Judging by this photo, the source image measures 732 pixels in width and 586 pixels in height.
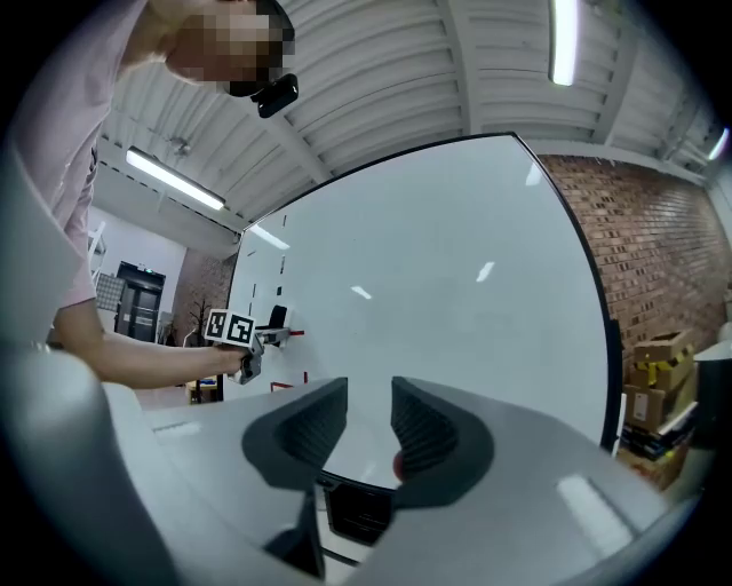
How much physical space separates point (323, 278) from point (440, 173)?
0.421 meters

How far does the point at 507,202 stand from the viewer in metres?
0.298

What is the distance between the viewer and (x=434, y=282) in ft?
1.080

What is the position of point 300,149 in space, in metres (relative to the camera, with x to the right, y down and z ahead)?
(-0.611, -1.299, 1.247)

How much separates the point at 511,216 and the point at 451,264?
0.591ft

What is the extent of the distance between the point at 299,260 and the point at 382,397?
438mm

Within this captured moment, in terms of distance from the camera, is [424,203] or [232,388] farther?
[232,388]

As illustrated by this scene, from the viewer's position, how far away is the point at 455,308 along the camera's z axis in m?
0.300

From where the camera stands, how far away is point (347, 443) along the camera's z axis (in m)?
0.312

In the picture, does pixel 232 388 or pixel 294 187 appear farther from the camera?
pixel 294 187

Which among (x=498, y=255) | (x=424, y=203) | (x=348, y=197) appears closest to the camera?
(x=498, y=255)

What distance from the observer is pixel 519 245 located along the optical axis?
27.2 cm

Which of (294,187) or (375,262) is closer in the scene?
(375,262)

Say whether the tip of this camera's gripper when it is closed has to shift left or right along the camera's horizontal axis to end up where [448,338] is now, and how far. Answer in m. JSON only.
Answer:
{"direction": "right", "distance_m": 0.155}

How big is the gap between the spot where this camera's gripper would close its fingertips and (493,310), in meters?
0.287

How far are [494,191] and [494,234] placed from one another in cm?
12.0

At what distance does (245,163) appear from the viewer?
1373mm

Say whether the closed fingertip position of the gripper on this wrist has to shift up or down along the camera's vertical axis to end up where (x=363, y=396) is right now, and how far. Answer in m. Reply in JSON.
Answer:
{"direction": "down", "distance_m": 0.165}

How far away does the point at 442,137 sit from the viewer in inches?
50.61

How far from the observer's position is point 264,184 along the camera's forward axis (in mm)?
1713

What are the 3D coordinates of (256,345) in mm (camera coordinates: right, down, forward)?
(-243, 116, 333)

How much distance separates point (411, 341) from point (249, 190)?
252.5 cm

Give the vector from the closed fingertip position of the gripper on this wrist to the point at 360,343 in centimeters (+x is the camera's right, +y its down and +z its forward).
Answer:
(-0.7, 5.8, 25.4)

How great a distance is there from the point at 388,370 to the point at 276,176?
226.2 centimetres

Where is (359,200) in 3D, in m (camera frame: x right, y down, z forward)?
(-0.023, -0.266, 0.467)

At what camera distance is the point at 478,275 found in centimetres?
29.6

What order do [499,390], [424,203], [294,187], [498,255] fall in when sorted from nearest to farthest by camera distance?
1. [499,390]
2. [498,255]
3. [424,203]
4. [294,187]
